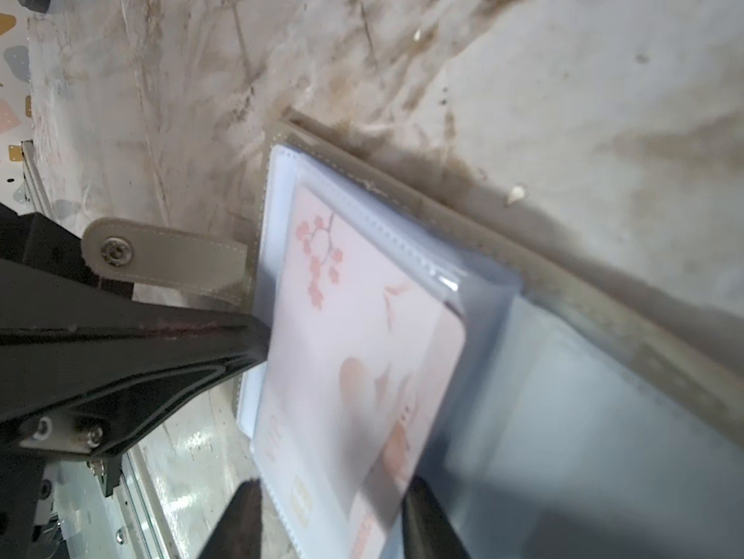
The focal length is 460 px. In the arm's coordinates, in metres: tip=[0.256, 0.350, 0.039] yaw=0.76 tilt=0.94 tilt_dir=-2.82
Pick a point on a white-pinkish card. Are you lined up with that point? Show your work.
White-pinkish card: pixel (365, 346)
Spot straight below the gripper: (358, 492)
Error right in the image: about 0.002 m
Error up in the image: about 0.031 m
Image right, in the arm's axes = (cos(yaw), sin(yaw)) = (cos(0.76), sin(0.76)) = (0.725, 0.689)
Image up, in the arm's axes = (-sin(yaw), cos(yaw)) = (-0.689, 0.725)
Move = error right * image right + error up * image up = 0.002 * (0.725, 0.689) + 0.031 * (-0.689, 0.725) = (-0.020, 0.024) m
Target = tip + move = (0.256, 0.350) + (-0.020, 0.024) = (0.236, 0.374) m
Distance to move = sqrt((-0.020)^2 + 0.024^2) = 0.031 m
Lined up (within 0.02 m)? 0.031 >= 0.02, so no
